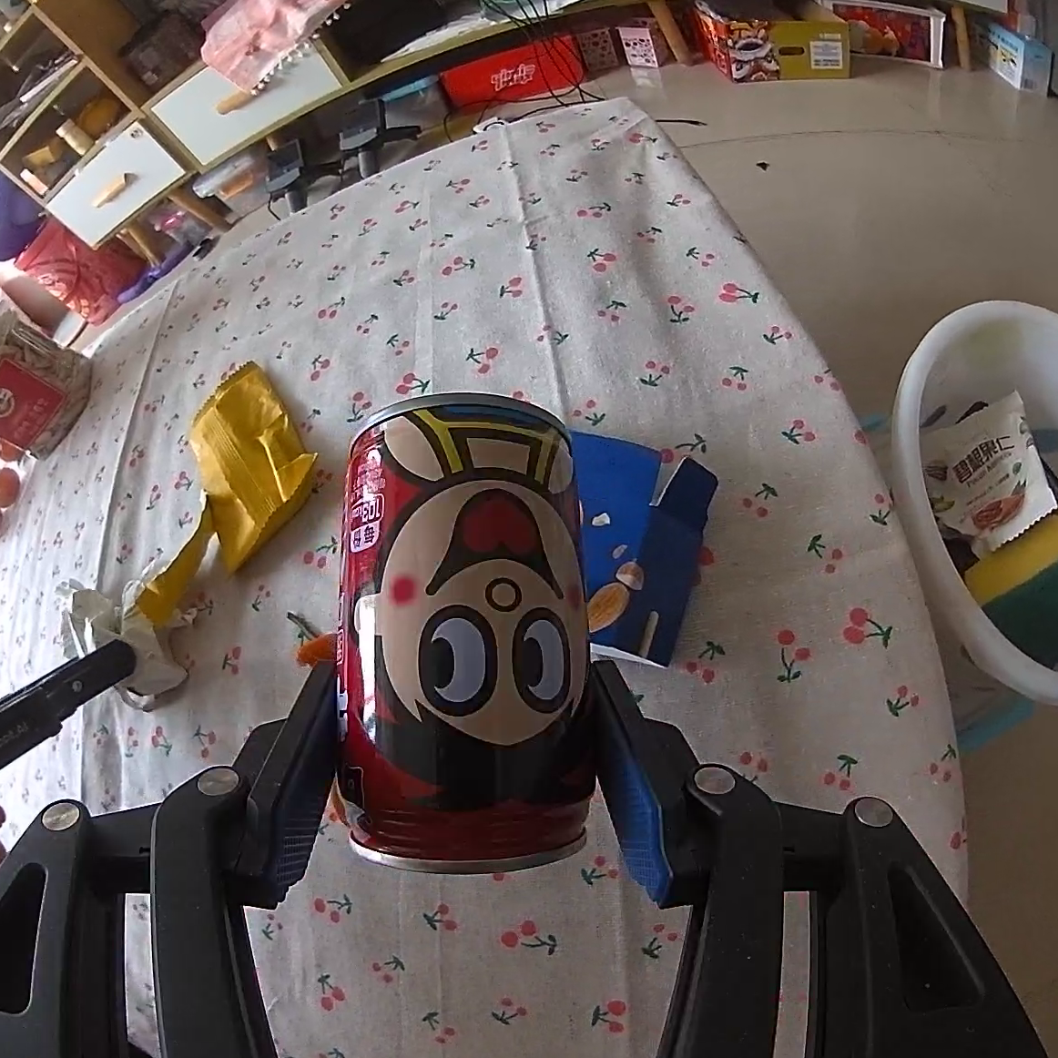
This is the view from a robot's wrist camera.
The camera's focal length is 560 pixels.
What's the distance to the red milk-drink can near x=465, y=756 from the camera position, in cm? 8.7cm.
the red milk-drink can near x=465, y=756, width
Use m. 0.046m.
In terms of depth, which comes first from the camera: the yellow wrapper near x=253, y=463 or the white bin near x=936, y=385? The white bin.
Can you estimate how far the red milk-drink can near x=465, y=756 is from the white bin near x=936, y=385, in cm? 25.0cm.
